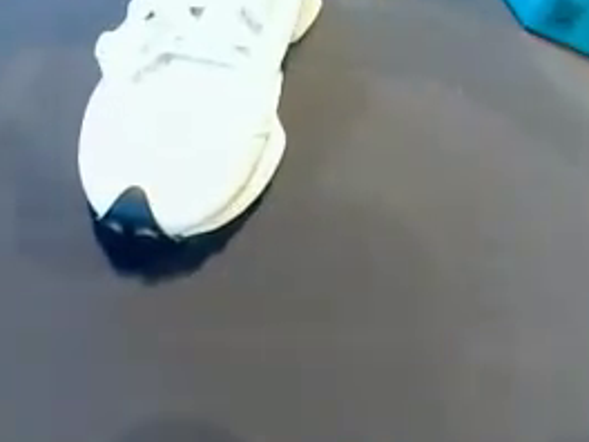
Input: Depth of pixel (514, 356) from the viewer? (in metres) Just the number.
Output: 0.252
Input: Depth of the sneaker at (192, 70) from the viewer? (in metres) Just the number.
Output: 0.211
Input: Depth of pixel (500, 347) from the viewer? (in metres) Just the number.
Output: 0.253
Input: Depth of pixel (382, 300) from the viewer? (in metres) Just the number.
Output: 0.250
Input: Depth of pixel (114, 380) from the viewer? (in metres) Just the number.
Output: 0.199
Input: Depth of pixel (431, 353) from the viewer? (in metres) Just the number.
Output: 0.241
